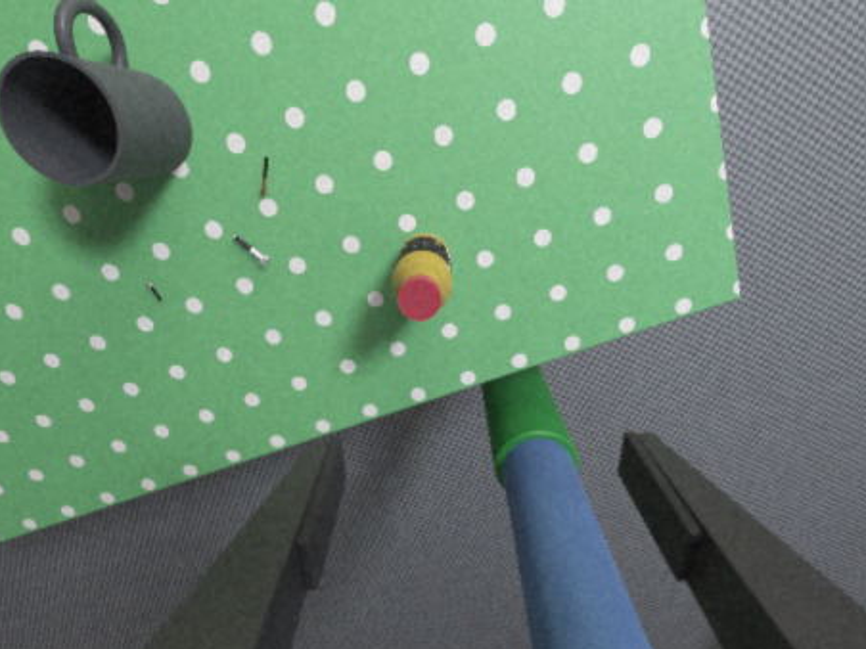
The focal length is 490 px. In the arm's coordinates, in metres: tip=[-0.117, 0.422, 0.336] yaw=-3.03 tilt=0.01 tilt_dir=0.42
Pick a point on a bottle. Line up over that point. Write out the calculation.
Bottle: at (422, 274)
Where the gripper would land: (451, 221)
Offset right in the image ~ -0.023 m
Offset up in the image ~ -0.019 m
Image right, in the arm's axes = (cos(yaw), sin(yaw)) = (cos(-3.03), sin(-3.03)) = (-0.994, -0.111)
Image up, in the arm's axes = (-sin(yaw), cos(yaw)) = (0.111, -0.994)
Move = offset right * image right + offset up * image up = -0.023 * (-0.994, -0.111) + (-0.019) * (0.111, -0.994) = (0.021, 0.021) m
New position = tip + move = (-0.117, 0.422) + (0.021, 0.021) = (-0.096, 0.443) m
Length of the move = sqrt(0.021**2 + 0.021**2) = 0.030 m
Already lined up (within 0.02 m)? 0.030 >= 0.02, so no
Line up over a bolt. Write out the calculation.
Bolt: at (251, 249)
Where the gripper would land: (451, 221)
Offset right in the image ~ -0.179 m
Offset up in the image ~ -0.021 m
Image right, in the arm's axes = (cos(yaw), sin(yaw)) = (cos(-3.03), sin(-3.03)) = (-0.994, -0.111)
Image up, in the arm's axes = (-sin(yaw), cos(yaw)) = (0.111, -0.994)
Move = offset right * image right + offset up * image up = -0.179 * (-0.994, -0.111) + (-0.021) * (0.111, -0.994) = (0.176, 0.041) m
New position = tip + move = (-0.117, 0.422) + (0.176, 0.041) = (0.059, 0.463) m
Length of the move = sqrt(0.176**2 + 0.041**2) = 0.181 m
Already lined up (within 0.02 m)? 0.181 >= 0.02, so no
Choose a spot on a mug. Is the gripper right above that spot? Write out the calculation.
Mug: at (79, 115)
Where the gripper would land: (451, 221)
Offset right in the image ~ -0.287 m
Offset up in the image ~ 0.087 m
Image right, in the arm's axes = (cos(yaw), sin(yaw)) = (cos(-3.03), sin(-3.03)) = (-0.994, -0.111)
Image up, in the arm's axes = (-sin(yaw), cos(yaw)) = (0.111, -0.994)
Move = offset right * image right + offset up * image up = -0.287 * (-0.994, -0.111) + 0.087 * (0.111, -0.994) = (0.295, -0.055) m
New position = tip + move = (-0.117, 0.422) + (0.295, -0.055) = (0.178, 0.367) m
Length of the move = sqrt(0.295**2 + (-0.055)**2) = 0.300 m
Lined up (within 0.02 m)? 0.300 >= 0.02, so no
